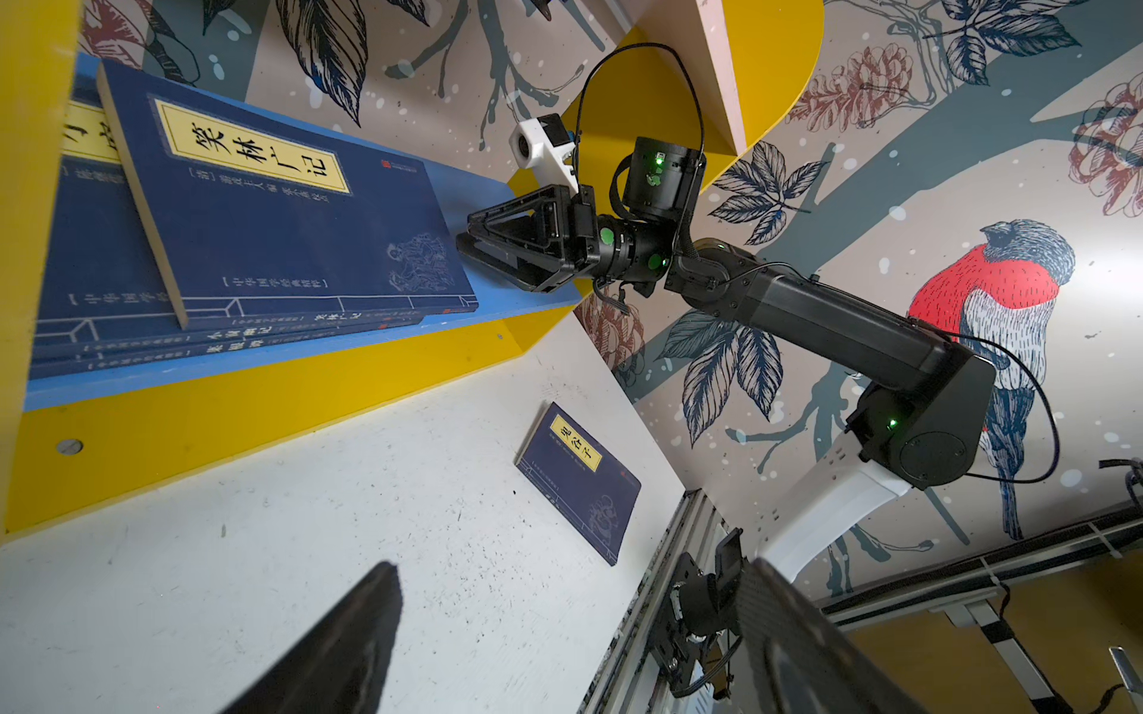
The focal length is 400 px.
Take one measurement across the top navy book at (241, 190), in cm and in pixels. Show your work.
Physical size ≈ 18.9 cm
Edge pixels: (134, 196), (428, 180)
Size in the image = √((428 - 134)² + (196 - 180)²) = 294 px
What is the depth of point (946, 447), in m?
0.349
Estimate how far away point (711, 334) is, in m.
0.803
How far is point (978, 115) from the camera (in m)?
0.576
